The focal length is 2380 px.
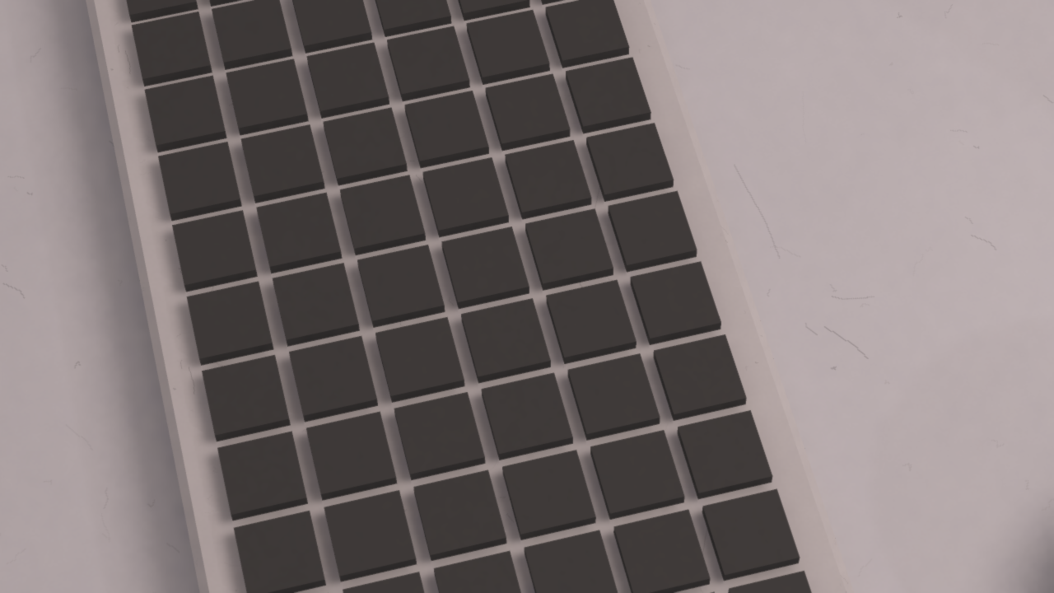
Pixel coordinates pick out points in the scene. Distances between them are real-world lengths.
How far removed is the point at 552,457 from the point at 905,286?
0.097m

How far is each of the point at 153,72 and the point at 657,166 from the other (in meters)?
0.119

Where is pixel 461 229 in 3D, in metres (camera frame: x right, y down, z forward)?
(-0.015, -0.015, 0.529)

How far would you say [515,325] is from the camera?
515 mm

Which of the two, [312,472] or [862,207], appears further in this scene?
[862,207]

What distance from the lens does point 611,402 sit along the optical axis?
0.505m

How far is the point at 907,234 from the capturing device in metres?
0.545

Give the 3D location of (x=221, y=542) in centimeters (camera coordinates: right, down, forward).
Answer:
(-6.3, 5.1, 49.3)

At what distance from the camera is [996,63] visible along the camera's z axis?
0.570m

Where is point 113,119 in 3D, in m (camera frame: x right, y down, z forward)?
(-0.095, -0.041, 0.548)

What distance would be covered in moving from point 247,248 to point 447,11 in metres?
0.078

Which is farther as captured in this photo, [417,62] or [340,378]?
[417,62]

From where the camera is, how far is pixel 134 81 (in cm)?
55.3

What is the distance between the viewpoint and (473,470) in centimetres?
50.1

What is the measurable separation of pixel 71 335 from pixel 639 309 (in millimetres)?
128

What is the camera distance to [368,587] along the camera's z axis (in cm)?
48.4

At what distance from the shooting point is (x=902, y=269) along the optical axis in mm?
541

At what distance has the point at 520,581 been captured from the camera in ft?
1.600

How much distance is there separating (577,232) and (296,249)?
62 millimetres

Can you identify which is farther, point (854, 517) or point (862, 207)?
point (862, 207)

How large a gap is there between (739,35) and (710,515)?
13.7cm
